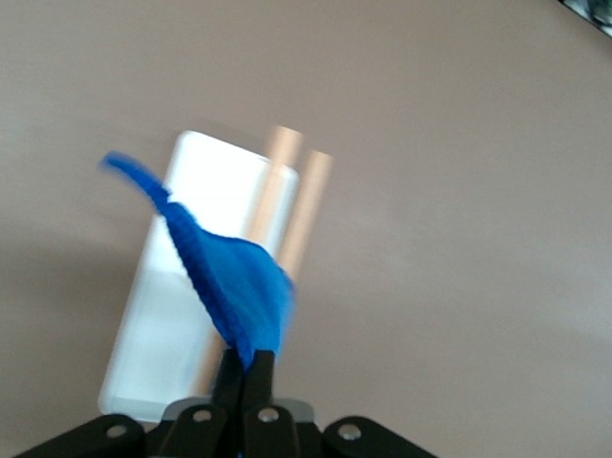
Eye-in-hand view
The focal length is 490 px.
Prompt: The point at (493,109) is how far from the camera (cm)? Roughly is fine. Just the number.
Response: 58

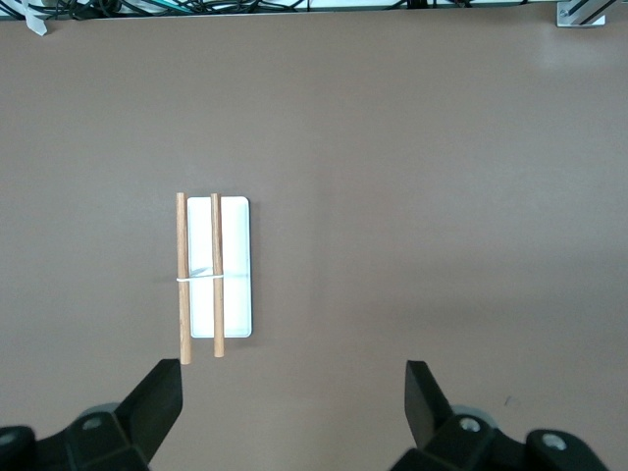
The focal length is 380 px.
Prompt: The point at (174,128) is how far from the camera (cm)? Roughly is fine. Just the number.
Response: 65

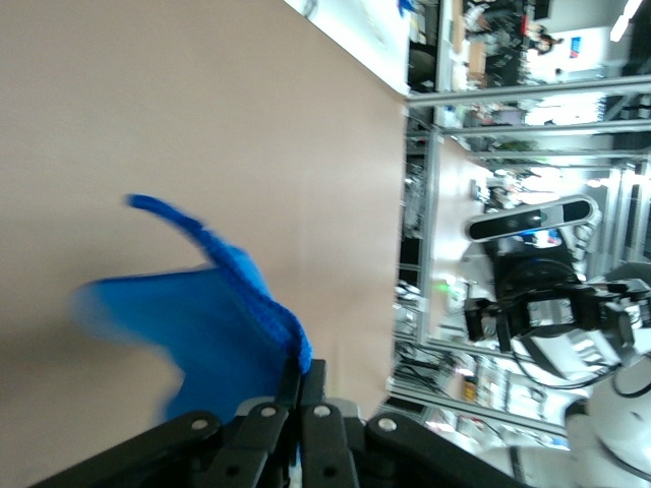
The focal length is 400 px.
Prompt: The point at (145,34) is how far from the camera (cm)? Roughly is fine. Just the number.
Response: 49

